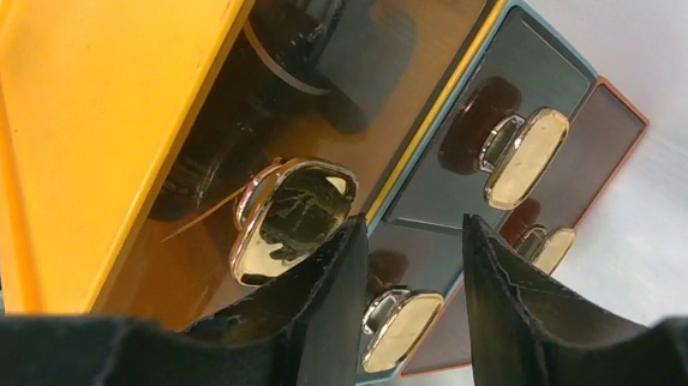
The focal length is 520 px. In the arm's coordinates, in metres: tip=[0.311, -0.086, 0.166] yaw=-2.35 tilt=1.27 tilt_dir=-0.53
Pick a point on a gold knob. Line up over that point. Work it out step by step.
Gold knob: pixel (295, 200)
Spot straight below the gripper: (608, 266)
Error right in the image ≈ -0.014 m
Error up in the image ≈ 0.003 m
Image right, in the arm's axes = (cos(yaw), sin(yaw)) = (cos(-2.35), sin(-2.35)) = (-0.703, -0.711)
Image up, in the arm's axes = (-sin(yaw), cos(yaw)) = (0.711, -0.703)
Move = error right × image right + error up × image up = -0.014 × (-0.703, -0.711) + 0.003 × (0.711, -0.703) = (0.012, 0.008) m
Goal = tip + move = (0.311, -0.086) + (0.012, 0.008) = (0.323, -0.078) m
Distance to move = √(0.012² + 0.008²) = 0.014 m
Lined up before the move (within 0.02 m)? 0.014 < 0.02, so yes
